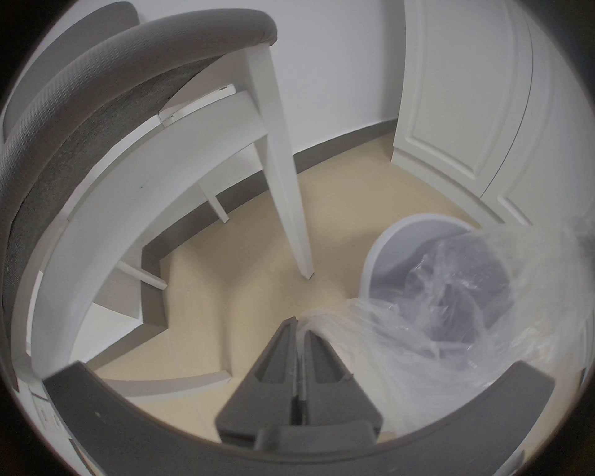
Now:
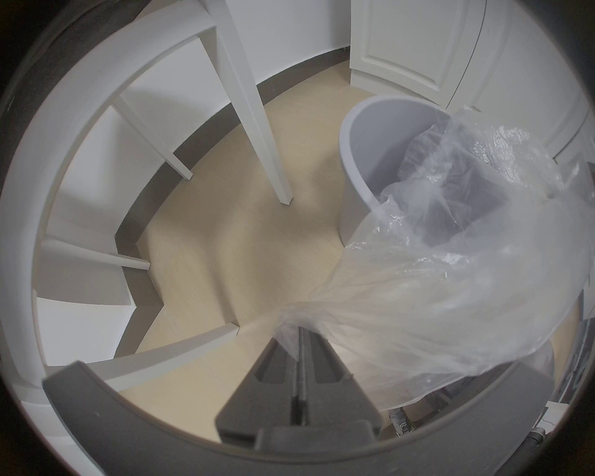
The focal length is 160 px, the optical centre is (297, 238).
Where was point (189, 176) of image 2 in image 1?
[225, 219]
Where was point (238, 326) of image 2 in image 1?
[231, 376]
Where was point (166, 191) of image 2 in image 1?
[201, 225]
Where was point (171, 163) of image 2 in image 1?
[212, 204]
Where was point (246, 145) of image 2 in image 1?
hidden
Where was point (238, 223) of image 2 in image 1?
[257, 281]
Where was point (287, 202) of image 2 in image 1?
[308, 276]
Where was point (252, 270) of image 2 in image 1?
[258, 330]
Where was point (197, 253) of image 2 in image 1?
[213, 295]
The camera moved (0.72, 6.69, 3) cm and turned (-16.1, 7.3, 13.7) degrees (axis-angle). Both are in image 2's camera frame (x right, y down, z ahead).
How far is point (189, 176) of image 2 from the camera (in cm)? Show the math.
Match in image 1: (225, 219)
Lens distortion: too large to triangulate
Depth ≈ 45.3 cm
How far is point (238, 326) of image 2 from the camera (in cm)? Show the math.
Match in image 1: (231, 376)
Lens distortion: too large to triangulate
Depth ≈ 32.1 cm
